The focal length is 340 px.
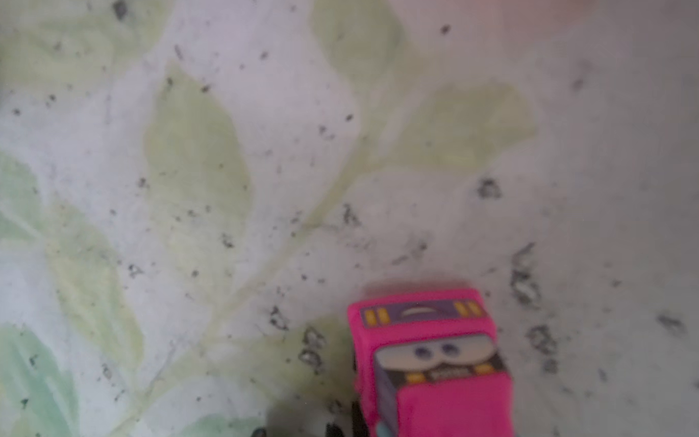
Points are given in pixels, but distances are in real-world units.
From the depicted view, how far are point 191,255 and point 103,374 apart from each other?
4.6 centimetres

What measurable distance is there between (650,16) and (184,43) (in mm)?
89

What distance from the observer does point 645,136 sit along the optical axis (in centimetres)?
8.0

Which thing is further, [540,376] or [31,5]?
[540,376]

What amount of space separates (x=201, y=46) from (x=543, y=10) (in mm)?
67

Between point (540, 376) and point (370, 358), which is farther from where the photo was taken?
point (540, 376)

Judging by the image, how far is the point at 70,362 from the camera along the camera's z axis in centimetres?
8.5

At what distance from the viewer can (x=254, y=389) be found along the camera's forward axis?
8.8 centimetres

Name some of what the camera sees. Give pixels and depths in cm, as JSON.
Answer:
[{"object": "pink striped car", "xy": [442, 392], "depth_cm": 5.9}]

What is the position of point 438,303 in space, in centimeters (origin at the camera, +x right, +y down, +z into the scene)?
(1.9, 1.8, 7.7)

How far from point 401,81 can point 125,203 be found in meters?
0.07

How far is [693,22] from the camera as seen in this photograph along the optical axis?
76 mm

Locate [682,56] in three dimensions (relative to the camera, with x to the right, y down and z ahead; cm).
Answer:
(6.0, -2.7, 7.7)

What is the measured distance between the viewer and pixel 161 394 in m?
0.09

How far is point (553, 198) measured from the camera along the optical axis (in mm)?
81

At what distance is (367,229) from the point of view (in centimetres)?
8.1

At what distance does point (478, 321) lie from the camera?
0.235 ft
